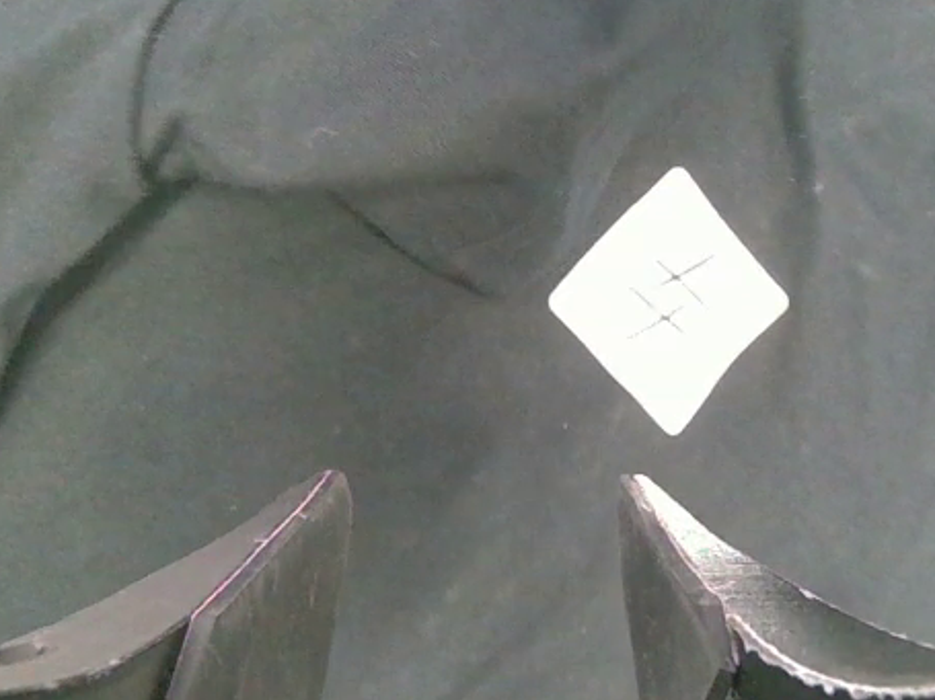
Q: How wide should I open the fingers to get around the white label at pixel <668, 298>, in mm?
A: 49 millimetres
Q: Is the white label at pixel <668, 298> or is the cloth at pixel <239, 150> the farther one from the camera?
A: the white label
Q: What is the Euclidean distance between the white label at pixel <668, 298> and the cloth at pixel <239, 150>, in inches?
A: 4.2 inches
